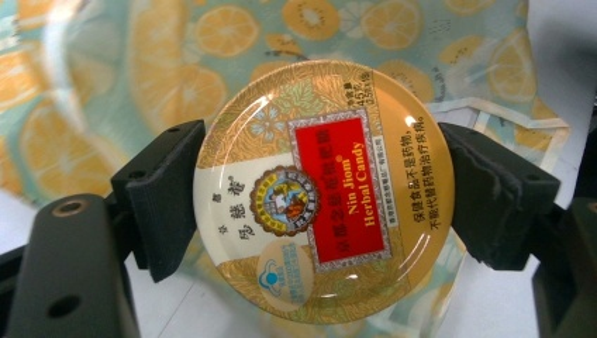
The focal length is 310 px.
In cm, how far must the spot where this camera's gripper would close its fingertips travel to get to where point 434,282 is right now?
14.0

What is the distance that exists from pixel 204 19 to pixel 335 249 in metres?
0.231

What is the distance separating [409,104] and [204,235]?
0.193 feet

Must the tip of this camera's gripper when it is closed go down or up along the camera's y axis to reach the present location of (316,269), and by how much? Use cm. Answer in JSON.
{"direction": "down", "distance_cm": 2.9}

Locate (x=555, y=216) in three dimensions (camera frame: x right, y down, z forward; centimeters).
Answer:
(5.5, 1.0, 6.4)

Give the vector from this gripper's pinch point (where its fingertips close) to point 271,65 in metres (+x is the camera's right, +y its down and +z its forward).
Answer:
(-0.025, -0.073, 0.120)

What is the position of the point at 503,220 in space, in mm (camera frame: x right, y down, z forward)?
(44, 11, 65)

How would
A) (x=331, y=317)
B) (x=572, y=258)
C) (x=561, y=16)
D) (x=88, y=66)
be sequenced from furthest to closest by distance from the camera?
(x=561, y=16)
(x=88, y=66)
(x=331, y=317)
(x=572, y=258)

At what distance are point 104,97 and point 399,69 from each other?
214mm

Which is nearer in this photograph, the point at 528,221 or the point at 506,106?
the point at 528,221

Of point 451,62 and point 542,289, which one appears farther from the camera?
point 451,62

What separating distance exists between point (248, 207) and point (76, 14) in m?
0.250

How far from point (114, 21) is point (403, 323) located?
290 mm

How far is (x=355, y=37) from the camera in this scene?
0.247 metres

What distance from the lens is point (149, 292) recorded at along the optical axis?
173 millimetres

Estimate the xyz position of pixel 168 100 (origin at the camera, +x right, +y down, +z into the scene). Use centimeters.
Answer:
(-8.9, -4.7, 20.8)

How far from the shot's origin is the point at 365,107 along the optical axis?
0.246 ft

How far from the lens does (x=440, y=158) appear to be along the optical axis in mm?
76

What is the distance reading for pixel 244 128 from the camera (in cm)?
7.3

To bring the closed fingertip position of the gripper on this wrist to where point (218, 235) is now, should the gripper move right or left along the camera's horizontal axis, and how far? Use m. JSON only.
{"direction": "left", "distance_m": 0.023}

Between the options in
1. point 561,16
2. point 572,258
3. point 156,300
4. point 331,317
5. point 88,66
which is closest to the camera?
point 572,258

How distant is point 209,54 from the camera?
22.7 centimetres

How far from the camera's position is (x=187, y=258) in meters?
0.179

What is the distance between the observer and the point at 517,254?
0.225 feet

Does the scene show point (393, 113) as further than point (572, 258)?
Yes

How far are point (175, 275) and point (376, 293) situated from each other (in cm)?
14.0

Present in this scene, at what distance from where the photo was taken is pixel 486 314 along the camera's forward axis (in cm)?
18.8
